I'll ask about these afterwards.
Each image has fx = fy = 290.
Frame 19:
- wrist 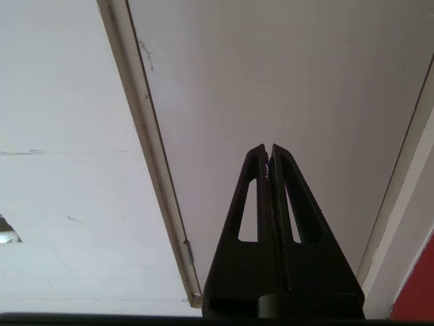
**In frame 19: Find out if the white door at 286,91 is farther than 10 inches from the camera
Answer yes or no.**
yes

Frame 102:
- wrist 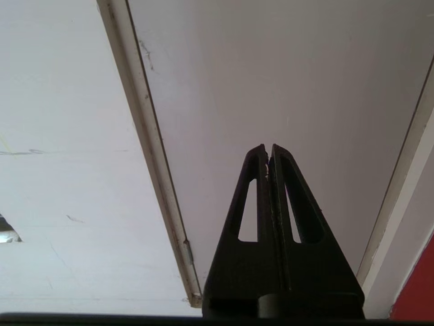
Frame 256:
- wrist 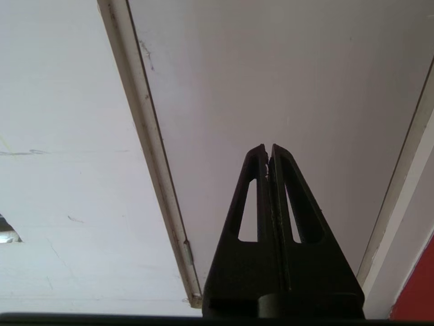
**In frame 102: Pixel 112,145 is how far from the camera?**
about 23.9 inches

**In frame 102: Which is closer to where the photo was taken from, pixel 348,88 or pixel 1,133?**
pixel 348,88

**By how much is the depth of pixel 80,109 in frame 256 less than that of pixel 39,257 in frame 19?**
12.4 inches

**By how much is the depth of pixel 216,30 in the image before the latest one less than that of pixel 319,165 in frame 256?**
5.6 inches

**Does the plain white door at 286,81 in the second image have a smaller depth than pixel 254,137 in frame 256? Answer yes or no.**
yes

